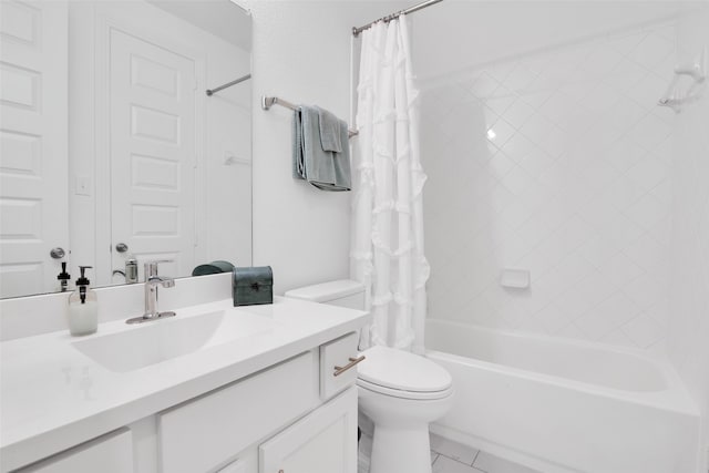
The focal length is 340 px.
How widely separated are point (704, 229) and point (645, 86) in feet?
3.23

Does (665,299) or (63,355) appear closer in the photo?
(63,355)

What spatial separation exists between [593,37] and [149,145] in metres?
2.34

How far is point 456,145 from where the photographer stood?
2.37 meters

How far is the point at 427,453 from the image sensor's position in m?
1.35

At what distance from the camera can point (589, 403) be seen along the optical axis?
1.38 metres

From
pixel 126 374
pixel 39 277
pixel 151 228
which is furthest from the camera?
pixel 151 228

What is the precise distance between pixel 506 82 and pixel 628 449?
2.01 metres

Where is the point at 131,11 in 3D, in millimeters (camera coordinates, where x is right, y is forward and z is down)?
(-630, 963, -635)

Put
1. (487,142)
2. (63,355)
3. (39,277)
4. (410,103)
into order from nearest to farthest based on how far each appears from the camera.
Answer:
(63,355), (39,277), (410,103), (487,142)

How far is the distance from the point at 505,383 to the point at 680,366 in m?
0.74

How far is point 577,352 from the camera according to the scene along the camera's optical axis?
194 cm

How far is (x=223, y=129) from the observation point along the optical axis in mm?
1209

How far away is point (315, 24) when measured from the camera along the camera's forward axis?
1.62m

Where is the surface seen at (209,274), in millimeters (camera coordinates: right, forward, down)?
(-496, 1170, 129)

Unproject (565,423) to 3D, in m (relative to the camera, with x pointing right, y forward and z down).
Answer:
(0.88, 1.43, 0.78)

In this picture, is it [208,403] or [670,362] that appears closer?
[208,403]

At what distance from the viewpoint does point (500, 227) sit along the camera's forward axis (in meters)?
2.23

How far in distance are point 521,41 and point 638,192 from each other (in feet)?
3.72

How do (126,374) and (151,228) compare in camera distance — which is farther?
(151,228)

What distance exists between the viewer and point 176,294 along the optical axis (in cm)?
108

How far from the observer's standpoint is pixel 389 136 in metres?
1.65

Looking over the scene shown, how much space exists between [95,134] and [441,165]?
203cm
